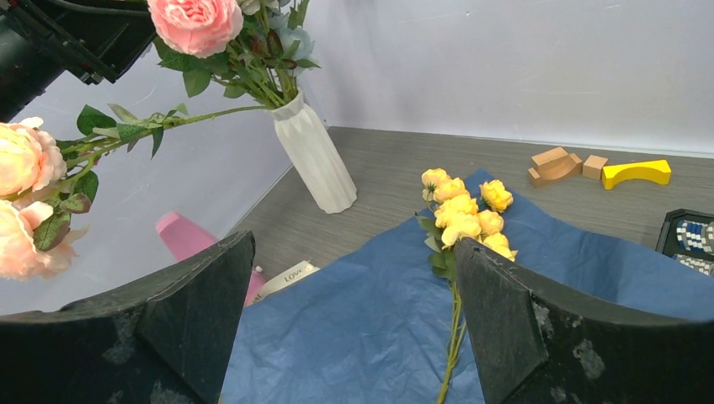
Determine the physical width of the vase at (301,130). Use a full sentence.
From the image, the width of the vase at (301,130) is estimated at 7.9 cm.
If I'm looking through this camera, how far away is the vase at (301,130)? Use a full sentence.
From the lens, the vase at (301,130) is about 59.3 cm away.
